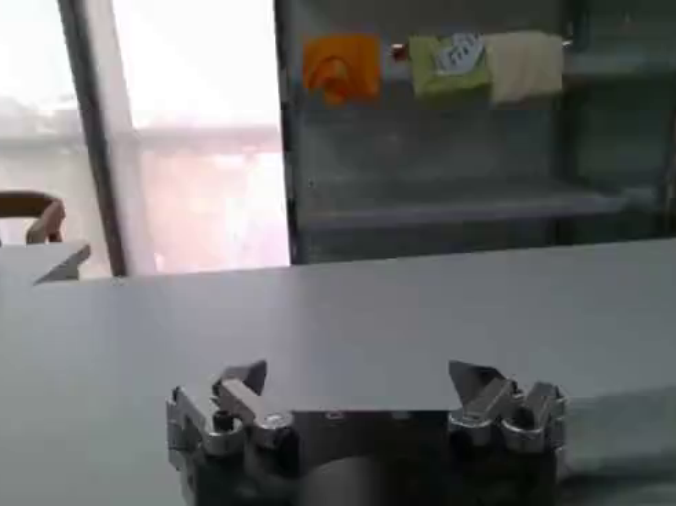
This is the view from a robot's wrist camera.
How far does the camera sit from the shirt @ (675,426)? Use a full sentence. The distance from the camera to the shirt @ (675,426) comes out to 31 cm.
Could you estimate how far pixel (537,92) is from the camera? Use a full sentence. Pixel (537,92) appears at a camera distance of 114 cm.
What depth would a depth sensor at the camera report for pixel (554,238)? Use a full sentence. The distance from the camera to pixel (554,238) is 163 cm.
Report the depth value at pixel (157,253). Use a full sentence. The camera sees pixel (157,253) at a depth of 177 cm.
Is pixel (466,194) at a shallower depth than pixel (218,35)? yes
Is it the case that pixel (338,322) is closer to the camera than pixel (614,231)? yes
